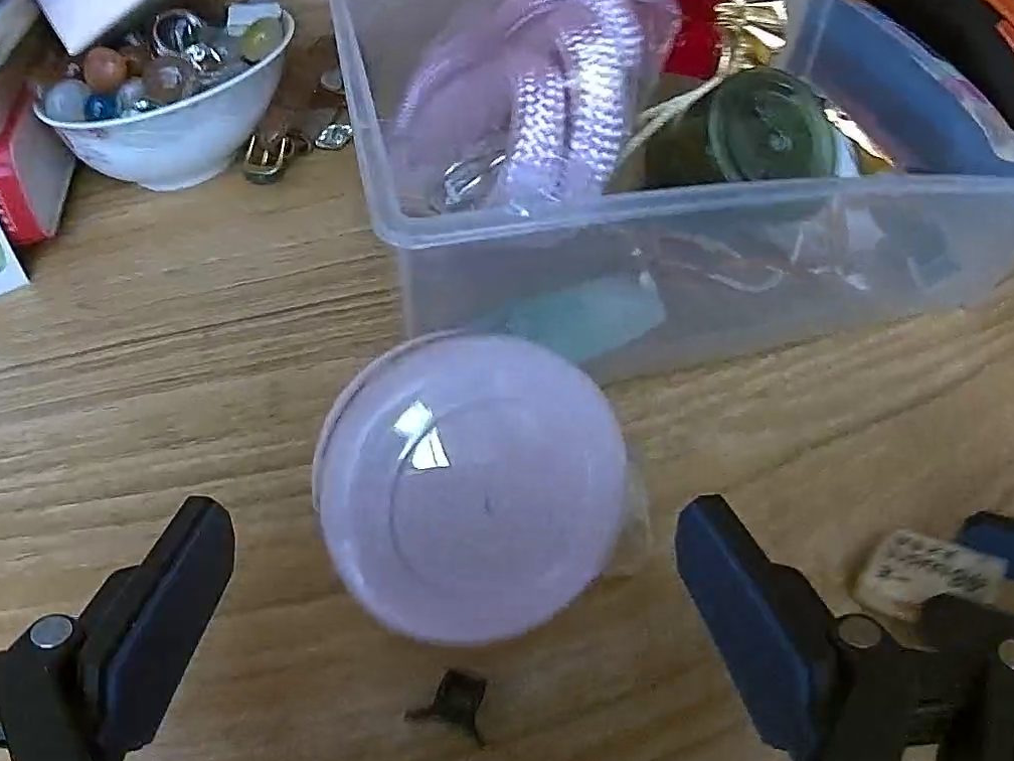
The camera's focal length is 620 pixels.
The actual distance between the small tag @ x=906, y=569 and the round pink lid @ x=470, y=460 is close to 5 in.
The real width of the round pink lid is roughly 2 in.
Looking at the small tag @ x=906, y=569 and the gold bow @ x=749, y=24, what sits nearer the lens is the small tag.
The distance between the camera and the round pink lid comes out to 4 in.
